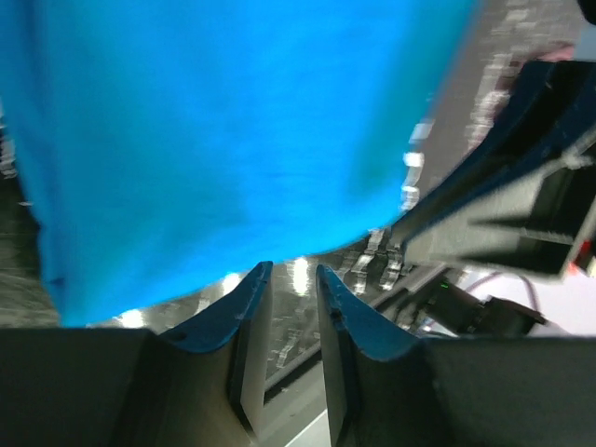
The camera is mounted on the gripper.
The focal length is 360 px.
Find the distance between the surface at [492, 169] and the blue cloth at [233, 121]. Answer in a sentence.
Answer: The distance separating the surface at [492, 169] and the blue cloth at [233, 121] is roughly 13.2 cm.
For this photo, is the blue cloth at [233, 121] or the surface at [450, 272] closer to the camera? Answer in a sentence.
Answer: In the depth comparison of the blue cloth at [233, 121] and the surface at [450, 272], the closer one is the blue cloth at [233, 121].
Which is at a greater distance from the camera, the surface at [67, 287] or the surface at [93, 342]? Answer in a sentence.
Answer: Of the surface at [67, 287] and the surface at [93, 342], the more distant from the viewpoint is the surface at [67, 287].
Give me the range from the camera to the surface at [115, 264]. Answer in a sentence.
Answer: The surface at [115, 264] appears at a camera distance of 14.6 cm.
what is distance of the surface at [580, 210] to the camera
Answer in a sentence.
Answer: The estimated depth of the surface at [580, 210] from the camera is 16.8 cm.
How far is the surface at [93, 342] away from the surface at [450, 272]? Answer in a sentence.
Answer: From the surface at [93, 342] to the surface at [450, 272] it is 58.5 cm.
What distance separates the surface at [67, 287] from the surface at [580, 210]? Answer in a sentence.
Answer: Taking depth into account, the surface at [67, 287] and the surface at [580, 210] are 22.7 cm apart.
